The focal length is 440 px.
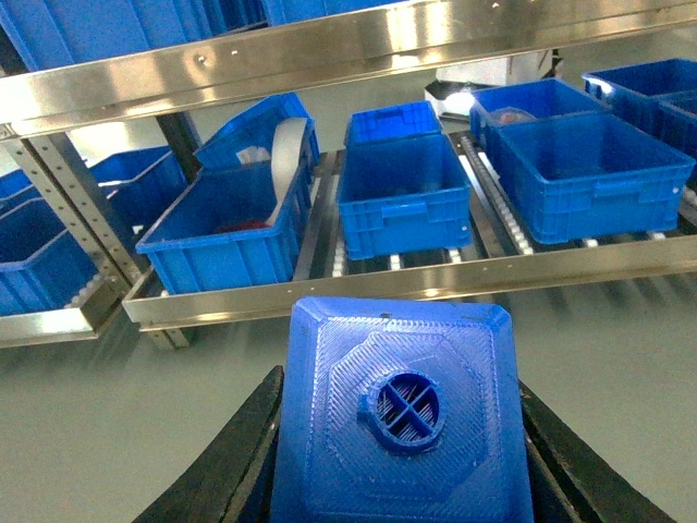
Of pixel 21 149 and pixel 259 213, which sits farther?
pixel 259 213

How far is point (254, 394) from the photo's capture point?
0.281 ft

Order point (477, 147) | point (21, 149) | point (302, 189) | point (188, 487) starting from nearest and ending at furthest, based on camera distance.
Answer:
point (188, 487)
point (21, 149)
point (302, 189)
point (477, 147)

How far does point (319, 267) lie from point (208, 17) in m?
0.637

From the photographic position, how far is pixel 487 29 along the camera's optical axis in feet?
2.299

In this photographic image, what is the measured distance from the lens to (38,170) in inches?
40.17

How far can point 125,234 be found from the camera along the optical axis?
3.933 ft

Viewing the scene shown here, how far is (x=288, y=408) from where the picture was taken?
0.078 metres

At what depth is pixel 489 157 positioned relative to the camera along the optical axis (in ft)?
4.879

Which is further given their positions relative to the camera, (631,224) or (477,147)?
(477,147)

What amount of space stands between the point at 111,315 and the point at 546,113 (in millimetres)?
1654

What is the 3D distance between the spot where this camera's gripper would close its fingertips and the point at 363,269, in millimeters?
1074

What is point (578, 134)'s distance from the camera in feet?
4.345

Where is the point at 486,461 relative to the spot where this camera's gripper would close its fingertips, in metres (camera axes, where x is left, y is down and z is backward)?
(-0.014, 0.011, 0.024)

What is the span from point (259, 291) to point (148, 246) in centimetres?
27.8

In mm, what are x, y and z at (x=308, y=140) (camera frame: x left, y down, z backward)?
(186, -495, -1648)

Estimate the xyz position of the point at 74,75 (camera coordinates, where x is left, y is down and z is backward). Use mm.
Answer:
(484, -335, -747)

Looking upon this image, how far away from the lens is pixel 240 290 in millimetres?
1085

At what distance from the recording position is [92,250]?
117.9 centimetres

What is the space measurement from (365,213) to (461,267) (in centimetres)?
26.3

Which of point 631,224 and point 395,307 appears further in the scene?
point 631,224

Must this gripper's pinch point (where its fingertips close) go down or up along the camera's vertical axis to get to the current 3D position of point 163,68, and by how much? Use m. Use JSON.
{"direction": "up", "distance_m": 0.364}

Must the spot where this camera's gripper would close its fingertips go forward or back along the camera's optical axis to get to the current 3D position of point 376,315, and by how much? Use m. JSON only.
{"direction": "back", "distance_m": 0.023}

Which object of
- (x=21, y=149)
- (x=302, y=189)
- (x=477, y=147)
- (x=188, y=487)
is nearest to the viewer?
(x=188, y=487)

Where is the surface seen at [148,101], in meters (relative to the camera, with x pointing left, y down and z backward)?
(0.370, -0.301, -0.773)

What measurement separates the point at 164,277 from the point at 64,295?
34.1 centimetres
